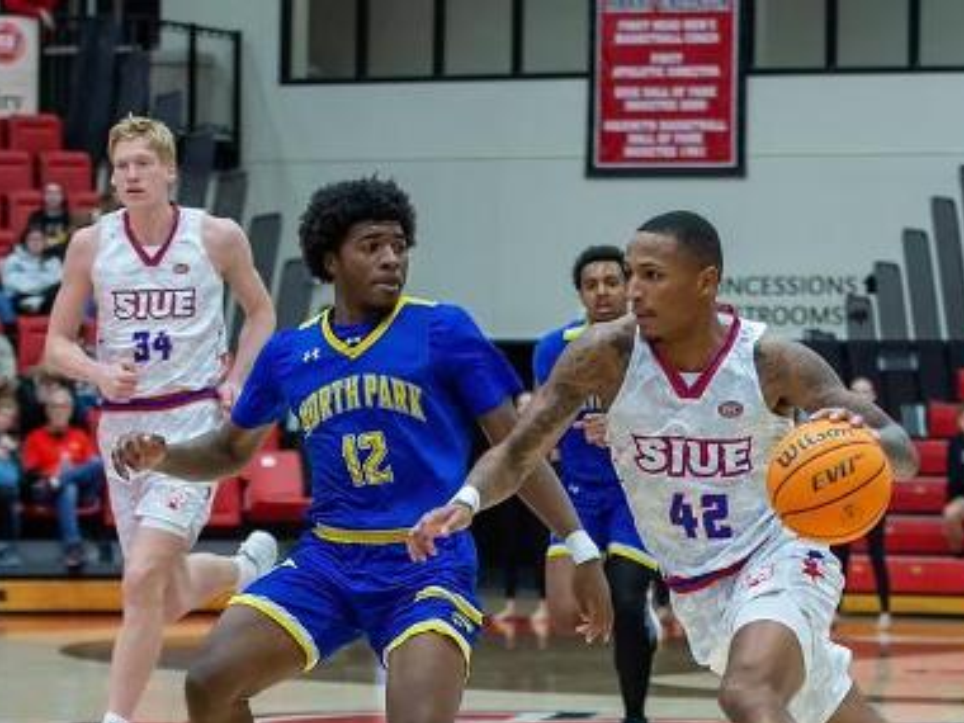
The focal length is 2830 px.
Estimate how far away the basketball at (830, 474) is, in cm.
655.9
